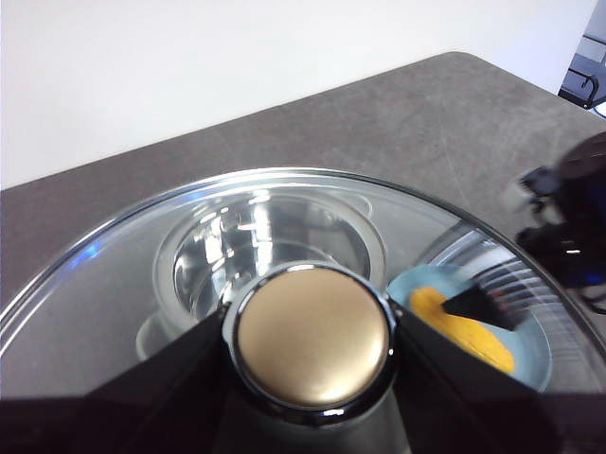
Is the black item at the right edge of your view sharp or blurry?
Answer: Somewhat blurry
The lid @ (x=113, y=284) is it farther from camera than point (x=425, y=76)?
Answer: no
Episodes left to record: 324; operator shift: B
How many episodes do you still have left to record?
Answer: There are 324 episodes left to record.
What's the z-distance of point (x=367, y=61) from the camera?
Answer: approximately 98.0cm
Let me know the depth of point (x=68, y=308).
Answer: approximately 16.7cm
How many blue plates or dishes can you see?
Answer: There is one blue dish.
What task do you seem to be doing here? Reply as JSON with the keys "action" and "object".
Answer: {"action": "holding or moving by the knob", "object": "clear lid"}
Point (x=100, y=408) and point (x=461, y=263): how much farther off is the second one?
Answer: approximately 13.1cm
